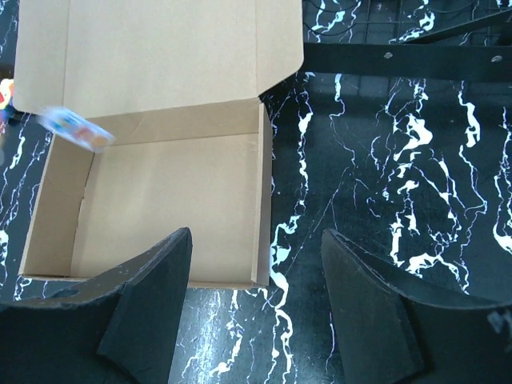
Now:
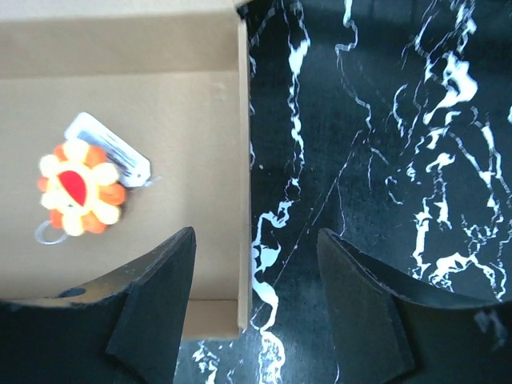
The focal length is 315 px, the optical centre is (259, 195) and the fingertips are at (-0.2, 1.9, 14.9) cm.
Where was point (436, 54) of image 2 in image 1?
[400, 115]
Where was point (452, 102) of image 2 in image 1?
[414, 145]
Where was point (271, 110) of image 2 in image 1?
[286, 156]
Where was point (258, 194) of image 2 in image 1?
[276, 211]
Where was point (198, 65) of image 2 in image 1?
[239, 131]
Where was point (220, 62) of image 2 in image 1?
[253, 128]
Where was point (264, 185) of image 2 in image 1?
[280, 205]
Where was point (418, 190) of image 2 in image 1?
[391, 207]
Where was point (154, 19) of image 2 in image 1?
[214, 106]
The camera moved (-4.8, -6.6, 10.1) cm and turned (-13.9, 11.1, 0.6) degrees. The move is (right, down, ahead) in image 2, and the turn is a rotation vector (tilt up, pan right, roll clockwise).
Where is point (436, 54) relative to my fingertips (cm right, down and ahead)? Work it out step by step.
In image 1: (400, 115)
Lens distortion: small
Without the rotation = (400, 115) rotated by (13.9, -11.1, -0.6) degrees = (340, 34)
Disparity in x = 340 - 436 = -96 px
Pixels from centre = 340 - 259 = 81 px
Depth = (focal length × move right - pixels from centre × move ahead) / disparity = (315 × (-4.8) - 81 × 10.1) / (-96) = (-1512 - 818.1) / (-96) = -2330.1 / (-96) = 24.3 cm
Right of the camera ≈ 13.9 cm
Down from the camera ≈ -11.1 cm
From the fingertips = (right, down, depth) - fingertips = (13.9, -11.1, 24.3) - (-0.2, 1.9, 14.9) = (14.1, -13.0, 9.4) cm
Would the fingertips close on that exact spot? no
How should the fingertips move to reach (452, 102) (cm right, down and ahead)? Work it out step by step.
In image 1: (414, 145)
Lens distortion: small
Without the rotation = (414, 145) rotated by (13.9, -11.1, -0.6) degrees = (351, 67)
Disparity in x = 351 - 452 = -101 px
Pixels from centre = 351 - 259 = 92 px
Depth = (focal length × move right - pixels from centre × move ahead) / disparity = (315 × (-4.8) - 92 × 10.1) / (-101) = (-1512 - 929.2) / (-101) = -2441.2 / (-101) = 24.2 cm
Right of the camera ≈ 15.1 cm
Down from the camera ≈ -7.3 cm
From the fingertips = (right, down, depth) - fingertips = (15.1, -7.3, 24.2) - (-0.2, 1.9, 14.9) = (15.3, -9.2, 9.3) cm
Would the fingertips close on that exact spot? no
